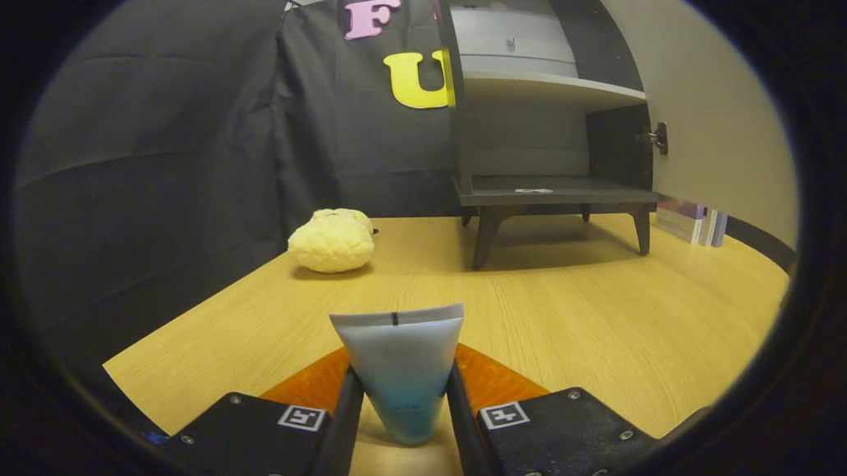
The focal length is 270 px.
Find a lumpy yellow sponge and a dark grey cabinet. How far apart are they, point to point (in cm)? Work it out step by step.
Lumpy yellow sponge: at (332, 240), depth: about 36.9 cm
Dark grey cabinet: at (533, 86), depth: about 32.1 cm
Offset in the image plane: about 39.5 cm
Depth offset = 36.9 - 32.1 = 4.8 cm
Distance = sqrt(offset in the image plane^2 + depth offset^2) = sqrt(39.5^2 + 4.8^2) = 39.8 cm
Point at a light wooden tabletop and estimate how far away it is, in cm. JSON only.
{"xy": [574, 316], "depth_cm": 22.8}
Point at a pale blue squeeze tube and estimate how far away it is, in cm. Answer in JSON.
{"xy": [401, 370], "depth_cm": 9.6}
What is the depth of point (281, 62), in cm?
77.9
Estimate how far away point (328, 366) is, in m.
0.111
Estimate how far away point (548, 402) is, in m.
0.063
